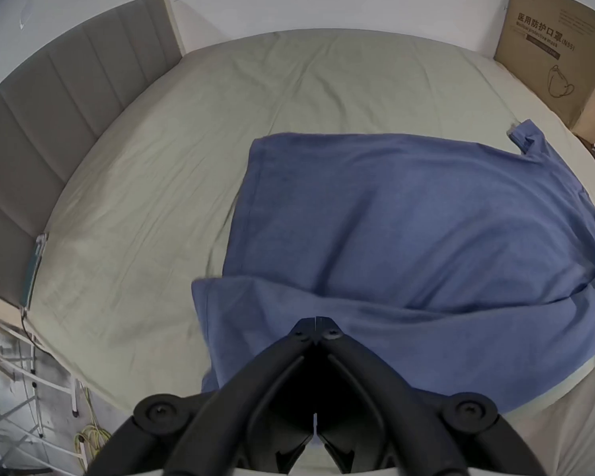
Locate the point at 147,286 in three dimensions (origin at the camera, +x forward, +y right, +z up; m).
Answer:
(0.208, -0.162, -0.054)

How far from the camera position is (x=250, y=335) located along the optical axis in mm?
164

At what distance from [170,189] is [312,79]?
0.340 meters

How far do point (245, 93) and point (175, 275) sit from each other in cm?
36.1

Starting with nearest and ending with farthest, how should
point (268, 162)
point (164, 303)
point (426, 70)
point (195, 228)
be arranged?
point (164, 303)
point (195, 228)
point (268, 162)
point (426, 70)

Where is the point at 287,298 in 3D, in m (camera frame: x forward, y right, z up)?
(0.175, -0.008, -0.047)

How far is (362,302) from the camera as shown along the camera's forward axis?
0.170m

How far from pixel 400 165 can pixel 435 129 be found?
133 millimetres

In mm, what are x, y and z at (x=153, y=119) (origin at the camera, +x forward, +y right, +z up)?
(399, -331, 261)

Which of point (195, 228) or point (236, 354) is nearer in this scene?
point (236, 354)

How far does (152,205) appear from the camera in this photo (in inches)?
10.43

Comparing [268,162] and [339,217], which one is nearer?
[339,217]

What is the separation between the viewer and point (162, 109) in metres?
0.415

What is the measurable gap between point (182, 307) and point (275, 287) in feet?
0.317

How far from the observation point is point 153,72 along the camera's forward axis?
0.586 m

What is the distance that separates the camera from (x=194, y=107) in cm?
38.3

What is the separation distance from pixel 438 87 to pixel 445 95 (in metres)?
0.039

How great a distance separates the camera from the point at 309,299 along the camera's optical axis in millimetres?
173

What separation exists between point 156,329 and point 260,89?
43.2cm

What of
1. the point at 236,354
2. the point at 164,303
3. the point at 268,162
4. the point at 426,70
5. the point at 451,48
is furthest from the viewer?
the point at 451,48

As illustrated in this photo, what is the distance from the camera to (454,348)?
13.7cm

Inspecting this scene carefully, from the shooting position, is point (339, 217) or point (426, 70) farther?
point (426, 70)

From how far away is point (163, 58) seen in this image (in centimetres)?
60.5
